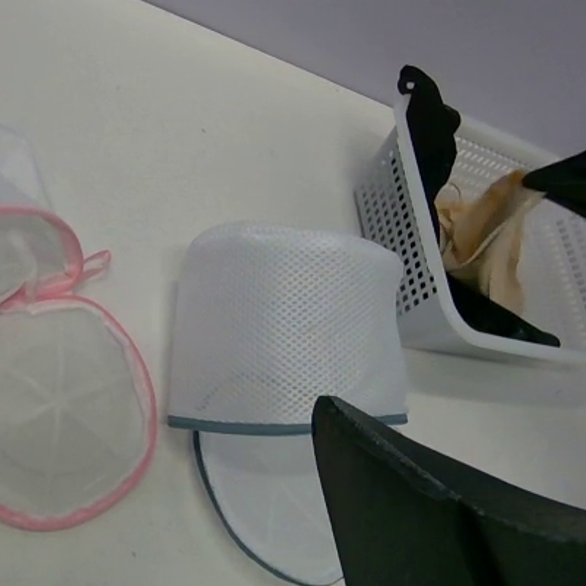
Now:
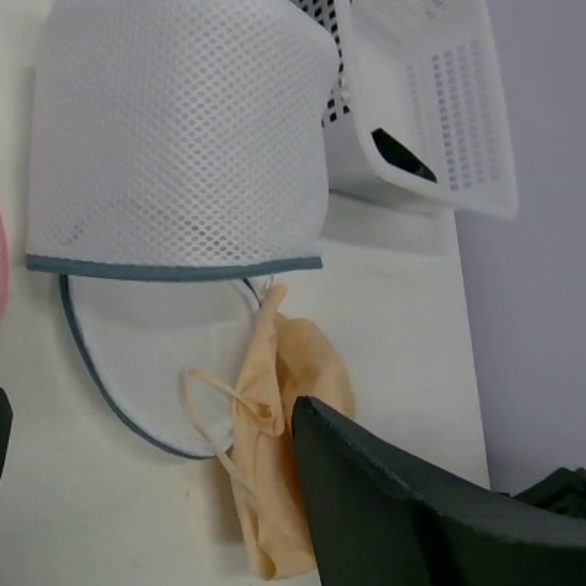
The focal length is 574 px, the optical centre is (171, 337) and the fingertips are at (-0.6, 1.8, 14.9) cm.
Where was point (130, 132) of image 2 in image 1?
[236, 329]
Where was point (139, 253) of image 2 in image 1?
[244, 414]
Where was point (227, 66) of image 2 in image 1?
[302, 282]
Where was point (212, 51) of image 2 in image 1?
[291, 274]
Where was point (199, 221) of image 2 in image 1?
[288, 390]
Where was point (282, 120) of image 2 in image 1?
[349, 314]
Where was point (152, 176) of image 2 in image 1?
[252, 360]
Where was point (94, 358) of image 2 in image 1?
[216, 494]
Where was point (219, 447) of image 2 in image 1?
[330, 578]
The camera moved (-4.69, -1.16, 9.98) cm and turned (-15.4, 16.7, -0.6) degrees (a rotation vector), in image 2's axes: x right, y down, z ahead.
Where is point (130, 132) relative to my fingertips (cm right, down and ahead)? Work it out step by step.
In image 1: (236, 329)
Lens distortion: small
Without the rotation = (236, 329) rotated by (15.4, -16.7, 0.6) degrees = (66, 168)
Disparity in x = 66 - 130 = -64 px
Pixels from centre = 66 - 171 = -105 px
Depth = (focal length * move right - pixels from centre * move ahead) / disparity = (574 * (-4.69) - (-105) * 9.98) / (-64) = (-2692.06 - (-1047.9)) / (-64) = -1644.16 / (-64) = 25.7 cm
Right of the camera = (x - centre x) * depth / focal length = (130 - 171) * 25.7 / 574 = -1.8 cm
Down from the camera = (y - centre y) * depth / focal length = (132 - 337) * 25.7 / 574 = -9.2 cm
From the fingertips = (right, down, depth) - fingertips = (-1.8, -9.2, 25.7) - (-0.6, 1.8, 14.9) = (-1.2, -11.0, 10.8) cm
Between the fingers? no
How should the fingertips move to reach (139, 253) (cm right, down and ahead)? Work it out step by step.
In image 1: (244, 414)
Lens distortion: small
Without the rotation = (244, 414) rotated by (15.4, -16.7, 0.6) degrees = (74, 258)
Disparity in x = 74 - 139 = -65 px
Pixels from centre = 74 - 171 = -97 px
Depth = (focal length * move right - pixels from centre * move ahead) / disparity = (574 * (-4.69) - (-97) * 9.98) / (-65) = (-2692.06 - (-968.06)) / (-65) = -1724 / (-65) = 26.5 cm
Right of the camera = (x - centre x) * depth / focal length = (139 - 171) * 26.5 / 574 = -1.5 cm
Down from the camera = (y - centre y) * depth / focal length = (253 - 337) * 26.5 / 574 = -3.9 cm
From the fingertips = (right, down, depth) - fingertips = (-1.5, -3.9, 26.5) - (-0.6, 1.8, 14.9) = (-0.9, -5.7, 11.6) cm
Between the fingers? no
